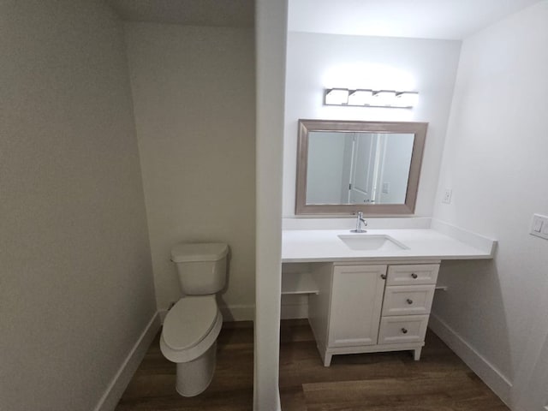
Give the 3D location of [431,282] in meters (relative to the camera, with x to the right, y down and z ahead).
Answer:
(1.05, 0.51, 1.53)

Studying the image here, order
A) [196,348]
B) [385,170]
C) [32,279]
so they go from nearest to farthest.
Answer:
[32,279]
[196,348]
[385,170]

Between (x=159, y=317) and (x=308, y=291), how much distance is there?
1315 mm

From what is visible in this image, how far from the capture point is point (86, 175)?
3.88 feet

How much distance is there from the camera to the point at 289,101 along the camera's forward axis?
172 cm

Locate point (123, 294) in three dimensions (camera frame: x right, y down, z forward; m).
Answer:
(-0.98, 0.58, 1.50)

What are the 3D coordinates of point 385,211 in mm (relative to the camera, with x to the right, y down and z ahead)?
(959, 55, 1975)

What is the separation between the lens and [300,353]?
69.5 inches

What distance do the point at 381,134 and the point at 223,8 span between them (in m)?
1.38

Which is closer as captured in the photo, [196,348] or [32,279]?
[32,279]

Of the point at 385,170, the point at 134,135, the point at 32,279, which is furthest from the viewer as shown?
the point at 385,170

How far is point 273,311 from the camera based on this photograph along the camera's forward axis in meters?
1.05

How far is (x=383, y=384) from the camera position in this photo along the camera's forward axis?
5.03 ft

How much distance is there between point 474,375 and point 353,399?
2.98ft

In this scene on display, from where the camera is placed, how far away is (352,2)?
128cm

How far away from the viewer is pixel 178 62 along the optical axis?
5.12ft

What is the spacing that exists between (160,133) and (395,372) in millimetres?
2375

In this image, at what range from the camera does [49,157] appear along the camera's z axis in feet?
3.20

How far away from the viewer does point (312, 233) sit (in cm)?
186

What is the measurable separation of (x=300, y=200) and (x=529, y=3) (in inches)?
67.8

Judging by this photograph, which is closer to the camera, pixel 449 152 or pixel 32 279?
pixel 32 279

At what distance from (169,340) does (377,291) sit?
1310 millimetres
